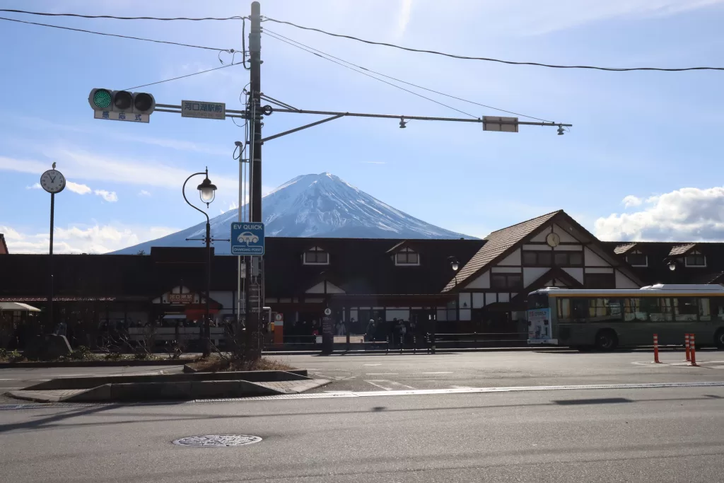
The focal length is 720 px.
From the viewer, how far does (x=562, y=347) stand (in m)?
38.6

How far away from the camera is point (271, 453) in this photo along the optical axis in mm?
7430

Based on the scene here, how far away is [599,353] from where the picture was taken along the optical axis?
29.0 metres

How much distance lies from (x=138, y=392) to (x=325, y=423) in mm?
4623

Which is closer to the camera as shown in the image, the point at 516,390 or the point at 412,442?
the point at 412,442

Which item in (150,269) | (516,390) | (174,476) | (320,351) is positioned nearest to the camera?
(174,476)

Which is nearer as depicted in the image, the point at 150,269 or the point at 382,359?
the point at 382,359

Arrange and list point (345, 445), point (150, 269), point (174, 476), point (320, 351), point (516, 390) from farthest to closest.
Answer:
1. point (150, 269)
2. point (320, 351)
3. point (516, 390)
4. point (345, 445)
5. point (174, 476)

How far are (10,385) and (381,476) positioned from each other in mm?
11695

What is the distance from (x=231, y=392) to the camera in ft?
43.1

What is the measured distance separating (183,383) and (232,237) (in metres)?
4.65

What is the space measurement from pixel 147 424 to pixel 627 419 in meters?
6.48

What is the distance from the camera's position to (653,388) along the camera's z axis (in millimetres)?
14000

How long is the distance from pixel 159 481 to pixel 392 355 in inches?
938

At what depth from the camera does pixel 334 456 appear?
288 inches

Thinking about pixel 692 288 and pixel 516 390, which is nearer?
pixel 516 390

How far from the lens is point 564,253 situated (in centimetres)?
4684

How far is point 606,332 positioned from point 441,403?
79.4 ft

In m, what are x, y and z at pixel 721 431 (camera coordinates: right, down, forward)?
(4.42, 2.34, 8.85)

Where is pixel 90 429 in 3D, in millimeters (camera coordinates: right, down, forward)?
(-3446, 2390, 9148)

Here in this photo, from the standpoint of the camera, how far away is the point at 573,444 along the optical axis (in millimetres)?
7980

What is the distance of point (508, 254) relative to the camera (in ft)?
148

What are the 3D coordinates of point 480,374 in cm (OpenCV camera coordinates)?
(290, 325, 1761)
